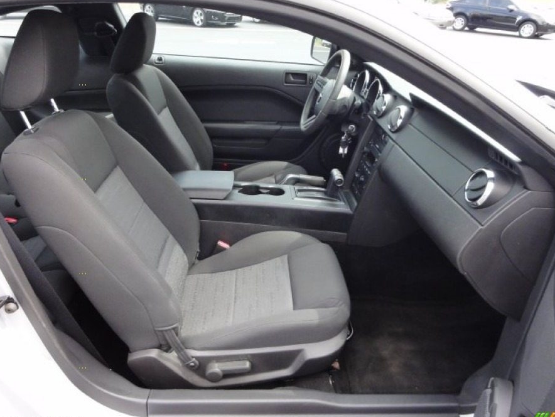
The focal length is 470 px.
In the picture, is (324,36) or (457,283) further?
(457,283)

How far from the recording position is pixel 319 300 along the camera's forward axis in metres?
1.51

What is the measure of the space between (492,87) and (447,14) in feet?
13.2

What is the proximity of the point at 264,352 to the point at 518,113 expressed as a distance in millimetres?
925

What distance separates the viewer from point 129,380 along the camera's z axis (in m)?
1.50

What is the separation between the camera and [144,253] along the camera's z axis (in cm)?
135

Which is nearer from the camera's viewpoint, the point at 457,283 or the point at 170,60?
the point at 457,283

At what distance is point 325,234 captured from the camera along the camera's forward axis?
2.18m

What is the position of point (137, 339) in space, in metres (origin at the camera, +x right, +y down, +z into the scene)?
(-0.40, 0.37, 1.34)

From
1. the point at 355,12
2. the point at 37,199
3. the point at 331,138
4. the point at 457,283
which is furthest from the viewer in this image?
the point at 331,138

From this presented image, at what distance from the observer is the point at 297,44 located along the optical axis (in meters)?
3.45

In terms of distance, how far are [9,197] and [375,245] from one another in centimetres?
175

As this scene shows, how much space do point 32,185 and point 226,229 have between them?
3.39 feet

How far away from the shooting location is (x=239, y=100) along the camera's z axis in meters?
3.32

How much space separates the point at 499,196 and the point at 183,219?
110 cm

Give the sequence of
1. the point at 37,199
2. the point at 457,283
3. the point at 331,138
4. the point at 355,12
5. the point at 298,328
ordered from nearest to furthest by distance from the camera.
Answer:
the point at 355,12 → the point at 37,199 → the point at 298,328 → the point at 457,283 → the point at 331,138

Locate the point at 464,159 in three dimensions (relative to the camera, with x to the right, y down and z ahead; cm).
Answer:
(54, -14, 136)

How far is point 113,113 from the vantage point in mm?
2323

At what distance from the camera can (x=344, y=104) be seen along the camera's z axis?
7.91 ft

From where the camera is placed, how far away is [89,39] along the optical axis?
3263 millimetres

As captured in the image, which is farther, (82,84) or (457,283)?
(82,84)

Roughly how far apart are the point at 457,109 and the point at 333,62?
5.47ft

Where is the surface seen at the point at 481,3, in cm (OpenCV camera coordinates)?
(338, -339, 772)
